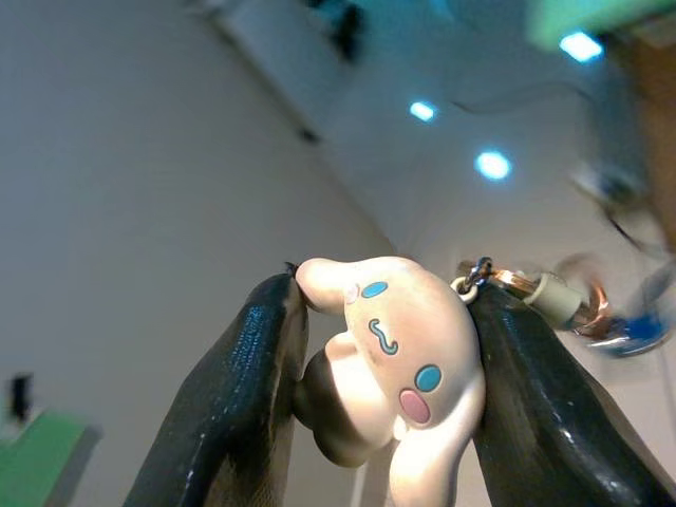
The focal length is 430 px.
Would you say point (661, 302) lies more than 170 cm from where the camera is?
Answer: no
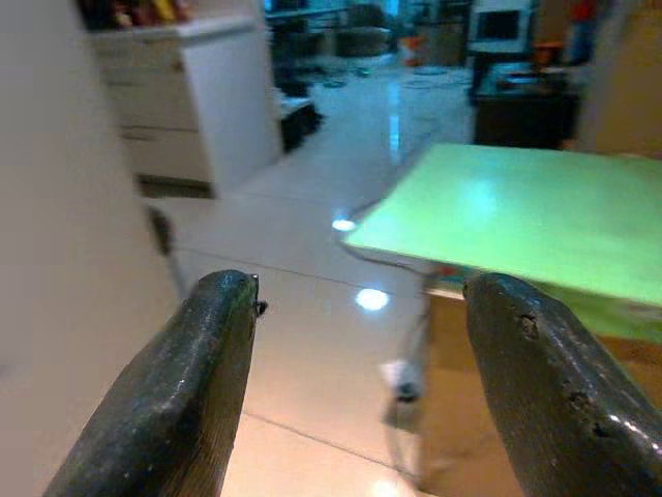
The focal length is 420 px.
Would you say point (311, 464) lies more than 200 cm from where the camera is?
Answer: no
